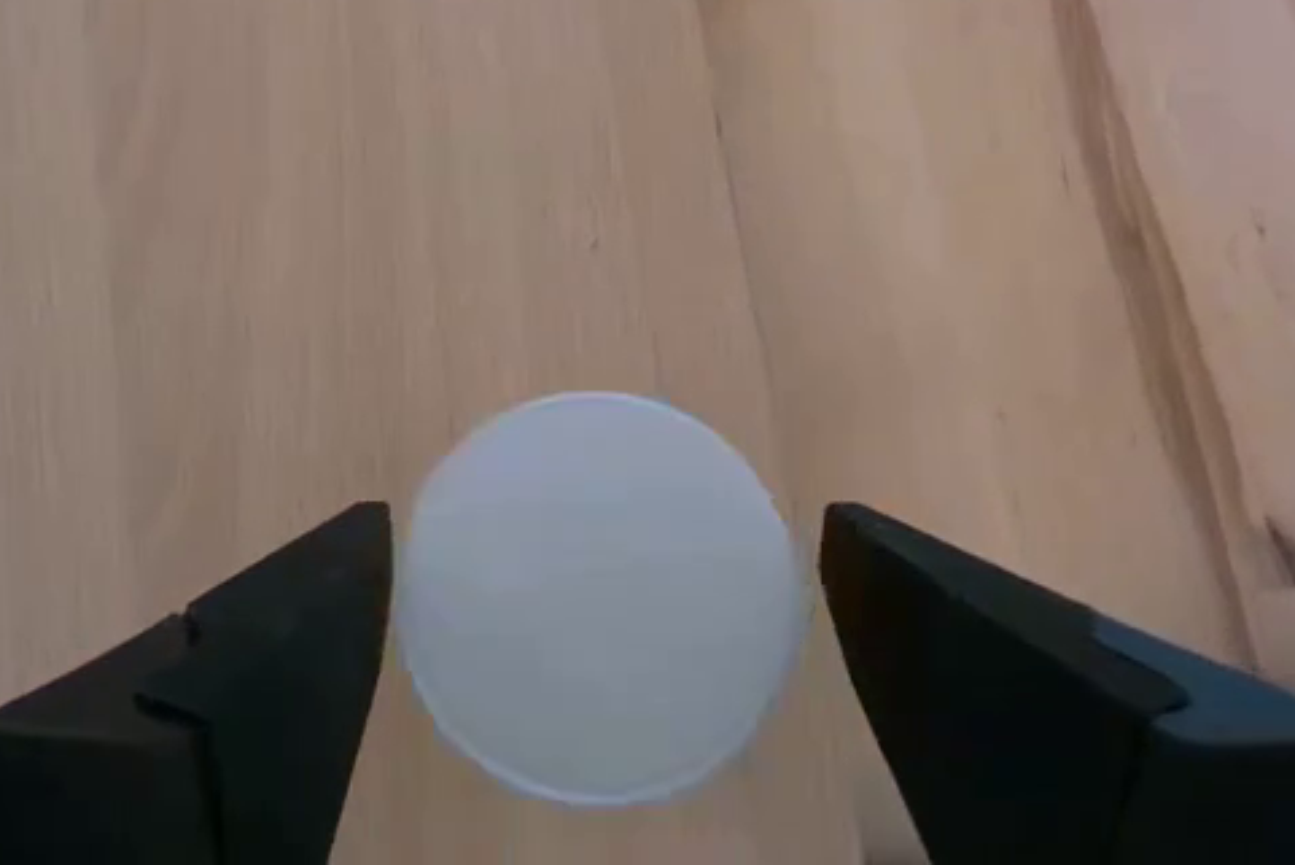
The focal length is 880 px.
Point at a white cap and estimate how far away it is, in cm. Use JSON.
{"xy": [596, 602], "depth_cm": 9.5}
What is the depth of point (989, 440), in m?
0.202
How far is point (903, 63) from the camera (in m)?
0.213
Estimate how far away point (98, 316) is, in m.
0.175
